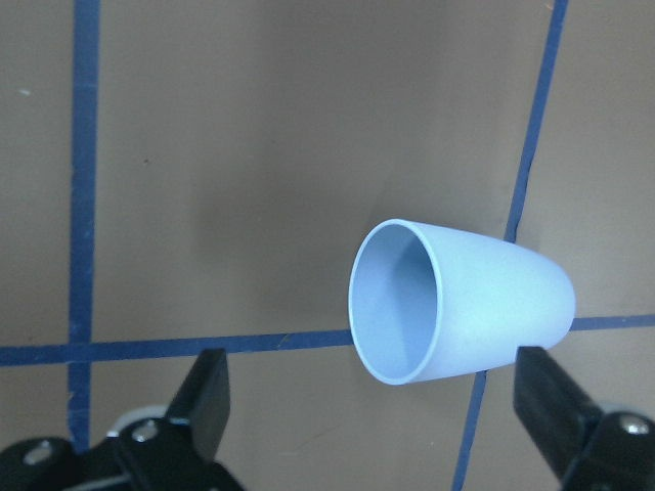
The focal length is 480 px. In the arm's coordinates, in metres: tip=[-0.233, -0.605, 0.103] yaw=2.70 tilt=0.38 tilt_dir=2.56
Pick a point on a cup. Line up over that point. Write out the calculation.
Cup: pixel (446, 301)
Spot straight below the gripper: (287, 269)
Error right in the picture: about 0.048 m
Error up in the picture: about 0.003 m
Picture right, in the arm's axes = (cos(yaw), sin(yaw)) = (cos(2.70), sin(2.70)) = (-0.904, 0.427)
Picture up, in the arm's axes = (-sin(yaw), cos(yaw)) = (-0.427, -0.904)
Move = error right * picture right + error up * picture up = 0.048 * (-0.904, 0.427) + 0.003 * (-0.427, -0.904) = (-0.045, 0.018) m
Goal = tip + move = (-0.233, -0.605) + (-0.045, 0.018) = (-0.278, -0.587) m
Length of the move = sqrt((-0.045)^2 + 0.018^2) = 0.048 m
Lined up before moving (within 0.02 m)? 0.048 >= 0.02, so no
